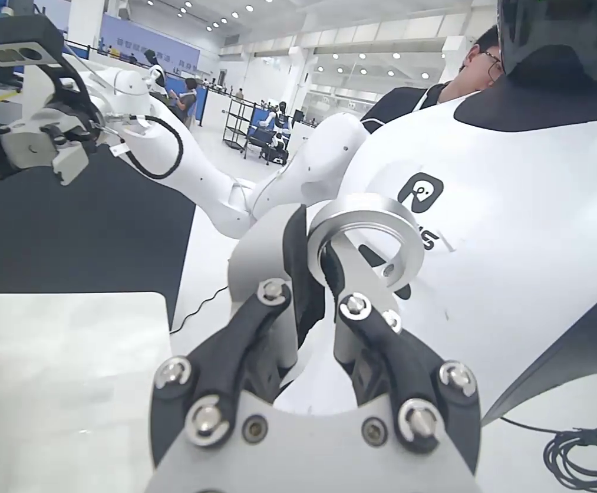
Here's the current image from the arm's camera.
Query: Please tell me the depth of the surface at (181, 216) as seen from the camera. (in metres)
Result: 1.208 m
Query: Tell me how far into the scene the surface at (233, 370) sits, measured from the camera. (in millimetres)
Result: 71 mm
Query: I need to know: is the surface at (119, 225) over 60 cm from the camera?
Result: yes
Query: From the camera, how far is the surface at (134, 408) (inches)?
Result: 17.7 in
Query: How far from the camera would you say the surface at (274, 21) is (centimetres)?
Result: 712.8 cm
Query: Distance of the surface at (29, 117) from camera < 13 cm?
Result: no
